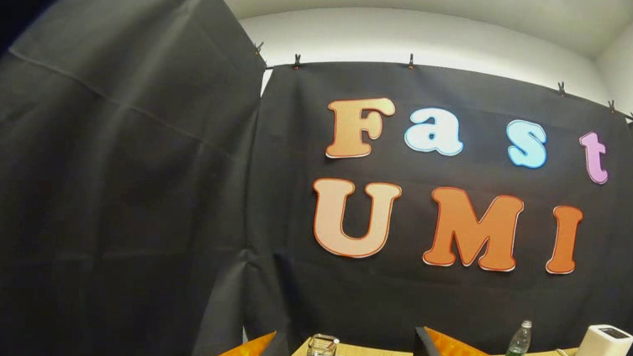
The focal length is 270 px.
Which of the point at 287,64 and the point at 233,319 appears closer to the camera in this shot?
the point at 233,319

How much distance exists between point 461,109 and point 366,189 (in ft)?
1.807

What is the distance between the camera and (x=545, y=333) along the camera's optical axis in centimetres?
54.8

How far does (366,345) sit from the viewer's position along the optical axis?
81.8 cm

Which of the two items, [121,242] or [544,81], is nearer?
[121,242]

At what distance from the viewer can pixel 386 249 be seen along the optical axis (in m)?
0.906

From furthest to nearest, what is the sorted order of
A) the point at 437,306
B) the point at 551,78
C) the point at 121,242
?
1. the point at 551,78
2. the point at 437,306
3. the point at 121,242

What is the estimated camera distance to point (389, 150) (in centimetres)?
101.7

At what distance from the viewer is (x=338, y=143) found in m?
1.108

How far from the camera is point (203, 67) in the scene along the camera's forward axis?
2.731ft

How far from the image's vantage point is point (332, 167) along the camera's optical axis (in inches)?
42.82

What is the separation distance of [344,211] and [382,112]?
0.493 metres

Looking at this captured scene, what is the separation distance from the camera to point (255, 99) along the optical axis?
1.253 meters

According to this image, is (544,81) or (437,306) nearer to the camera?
(437,306)

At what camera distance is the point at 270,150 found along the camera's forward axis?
1227mm

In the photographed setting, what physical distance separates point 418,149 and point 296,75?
2.578ft

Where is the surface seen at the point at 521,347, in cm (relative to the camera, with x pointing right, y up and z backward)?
(59.7, -54.3, -45.9)

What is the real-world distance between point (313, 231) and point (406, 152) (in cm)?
50.5

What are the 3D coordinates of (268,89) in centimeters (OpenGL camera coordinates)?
(-25.6, 52.9, -132.5)

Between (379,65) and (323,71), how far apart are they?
0.283 m

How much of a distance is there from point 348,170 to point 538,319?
1.010 meters

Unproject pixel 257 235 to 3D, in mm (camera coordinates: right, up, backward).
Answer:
(-258, -273, -1115)

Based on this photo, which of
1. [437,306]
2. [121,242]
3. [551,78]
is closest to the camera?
[121,242]
